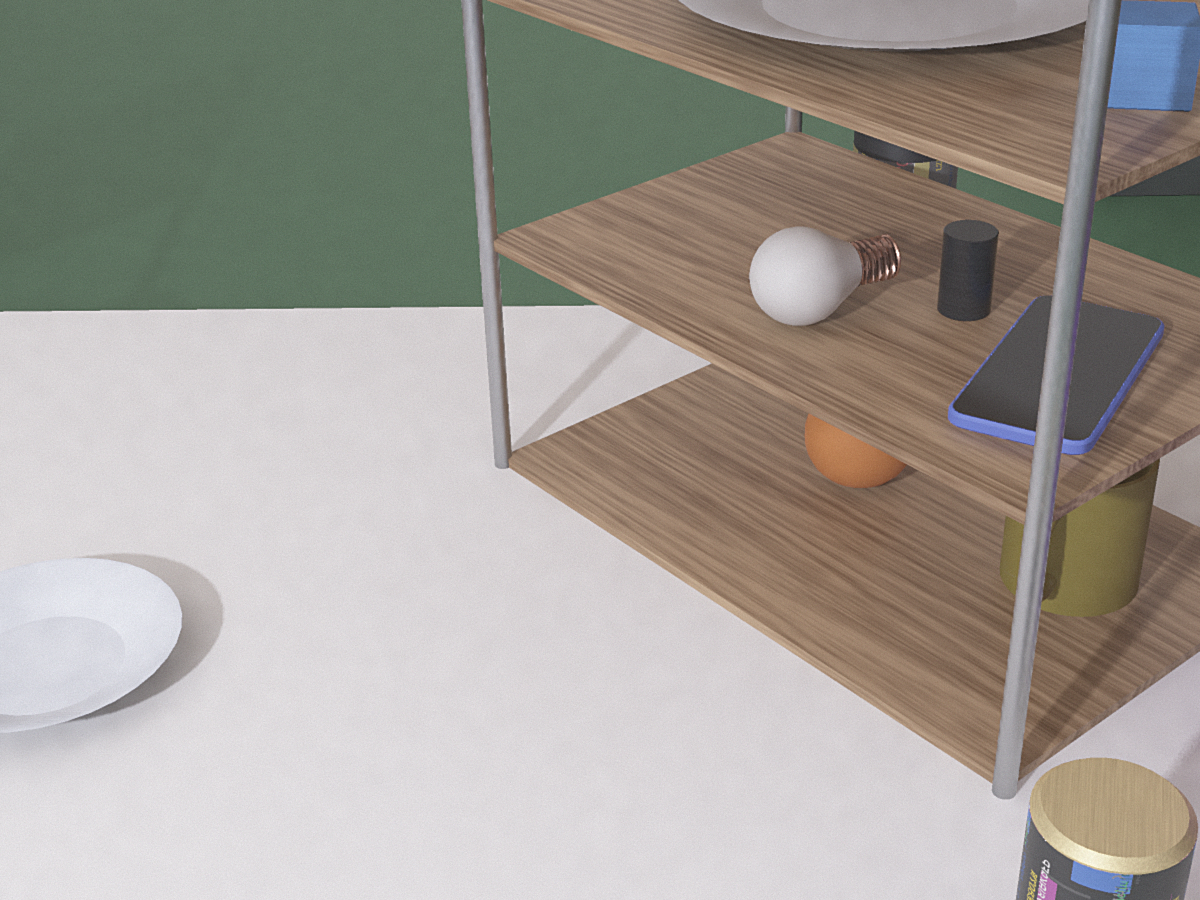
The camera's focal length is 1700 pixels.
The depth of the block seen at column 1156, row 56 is 76.2 cm.
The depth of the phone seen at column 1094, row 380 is 87.3 cm.
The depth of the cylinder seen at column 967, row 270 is 93.4 cm.
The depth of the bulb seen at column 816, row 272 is 91.7 cm.
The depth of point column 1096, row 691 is 92.3 cm.
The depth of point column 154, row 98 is 434.0 cm.
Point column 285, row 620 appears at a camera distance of 101.1 cm.
